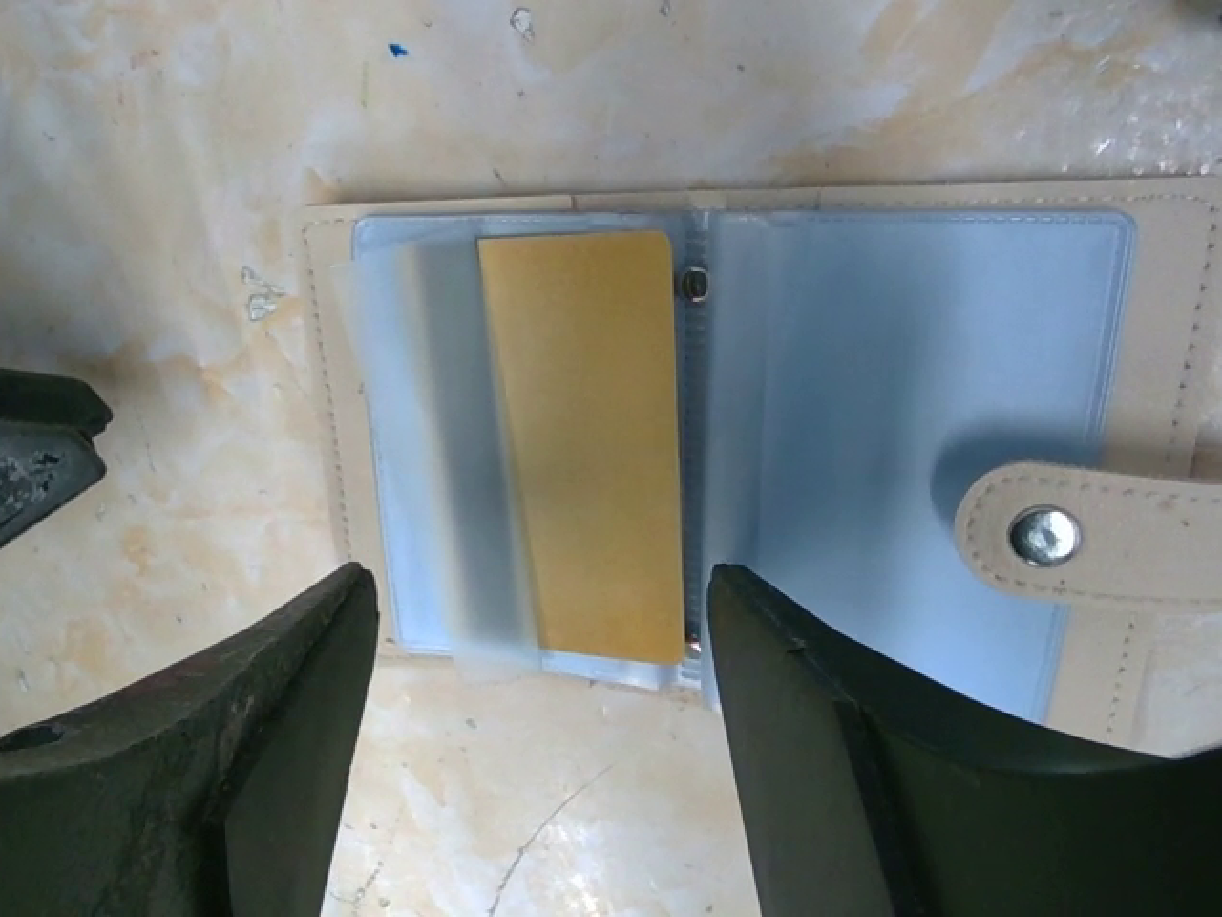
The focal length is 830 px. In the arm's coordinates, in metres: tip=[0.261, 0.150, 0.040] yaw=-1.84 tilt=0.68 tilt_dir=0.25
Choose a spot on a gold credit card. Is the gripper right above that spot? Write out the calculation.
Gold credit card: at (583, 440)
Spot straight below the gripper: (583, 539)
Gap right in the picture ≈ 0.000 m
Gap up in the picture ≈ 0.021 m
Picture right, in the arm's axes = (cos(yaw), sin(yaw)) = (cos(-1.84), sin(-1.84)) = (-0.266, -0.964)
Picture up, in the arm's axes = (-sin(yaw), cos(yaw)) = (0.964, -0.266)
Move = gap right × picture right + gap up × picture up = 0.000 × (-0.266, -0.964) + 0.021 × (0.964, -0.266) = (0.020, -0.006) m
Target = tip + move = (0.261, 0.150) + (0.020, -0.006) = (0.281, 0.144) m
Distance to move = √(0.020² + (-0.006)²) = 0.021 m
Lined up (within 0.02 m)? 0.021 ≥ 0.02, so no
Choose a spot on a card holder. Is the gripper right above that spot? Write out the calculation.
Card holder: at (904, 384)
Spot straight below the gripper: (583, 539)
Gap right in the picture ≈ 0.057 m
Gap up in the picture ≈ 0.034 m
Picture right, in the arm's axes = (cos(yaw), sin(yaw)) = (cos(-1.84), sin(-1.84)) = (-0.266, -0.964)
Picture up, in the arm's axes = (-sin(yaw), cos(yaw)) = (0.964, -0.266)
Move = gap right × picture right + gap up × picture up = 0.057 × (-0.266, -0.964) + 0.034 × (0.964, -0.266) = (0.018, -0.064) m
Target = tip + move = (0.261, 0.150) + (0.018, -0.064) = (0.279, 0.086) m
Distance to move = √(0.018² + (-0.064)²) = 0.066 m
Lined up (within 0.02 m)? 0.066 ≥ 0.02, so no
